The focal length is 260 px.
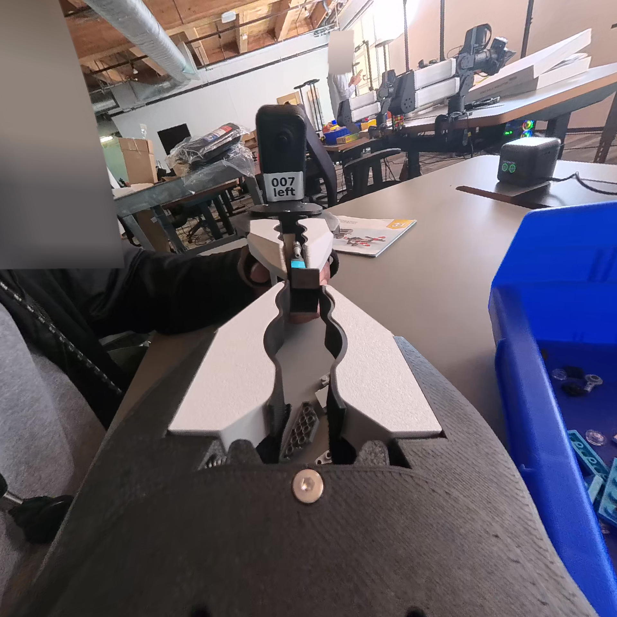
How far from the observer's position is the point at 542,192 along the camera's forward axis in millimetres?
403

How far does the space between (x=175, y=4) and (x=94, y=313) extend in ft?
19.272

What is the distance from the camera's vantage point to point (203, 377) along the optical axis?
3.04 inches

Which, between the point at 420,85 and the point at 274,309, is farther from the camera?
the point at 420,85

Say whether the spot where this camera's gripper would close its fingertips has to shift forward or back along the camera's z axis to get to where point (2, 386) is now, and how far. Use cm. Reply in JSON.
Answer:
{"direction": "forward", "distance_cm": 5.9}

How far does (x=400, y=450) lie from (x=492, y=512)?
19 mm

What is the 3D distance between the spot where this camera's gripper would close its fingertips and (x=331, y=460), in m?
0.123

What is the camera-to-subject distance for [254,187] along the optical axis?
1775mm

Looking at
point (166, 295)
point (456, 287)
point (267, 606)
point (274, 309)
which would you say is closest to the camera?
point (267, 606)

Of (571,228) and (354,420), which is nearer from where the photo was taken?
(354,420)

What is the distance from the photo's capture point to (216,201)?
11.287 feet

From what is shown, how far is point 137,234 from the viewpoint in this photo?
69.52 inches

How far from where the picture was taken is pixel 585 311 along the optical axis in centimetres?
18.1

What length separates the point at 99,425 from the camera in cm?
29.7

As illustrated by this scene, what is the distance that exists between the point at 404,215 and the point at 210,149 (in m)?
1.495

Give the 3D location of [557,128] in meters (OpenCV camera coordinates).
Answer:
(1.017, -0.734, 1.056)

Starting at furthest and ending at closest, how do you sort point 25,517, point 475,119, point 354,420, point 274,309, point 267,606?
point 475,119, point 25,517, point 274,309, point 354,420, point 267,606

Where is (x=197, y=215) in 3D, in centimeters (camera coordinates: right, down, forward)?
(-125.2, -104.3, 291.1)

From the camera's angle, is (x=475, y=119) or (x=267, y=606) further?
(x=475, y=119)

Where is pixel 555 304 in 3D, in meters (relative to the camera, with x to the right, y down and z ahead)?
(0.177, -0.003, 0.186)

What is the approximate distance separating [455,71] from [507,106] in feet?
0.797

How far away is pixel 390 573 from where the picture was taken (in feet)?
0.134

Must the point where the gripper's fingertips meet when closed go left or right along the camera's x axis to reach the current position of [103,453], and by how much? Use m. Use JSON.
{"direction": "left", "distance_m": 0.045}

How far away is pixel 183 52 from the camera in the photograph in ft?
16.233

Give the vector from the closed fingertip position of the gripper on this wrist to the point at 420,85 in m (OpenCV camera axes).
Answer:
(0.435, -0.845, 0.847)

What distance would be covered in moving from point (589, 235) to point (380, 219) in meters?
0.369

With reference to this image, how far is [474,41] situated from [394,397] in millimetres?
1490
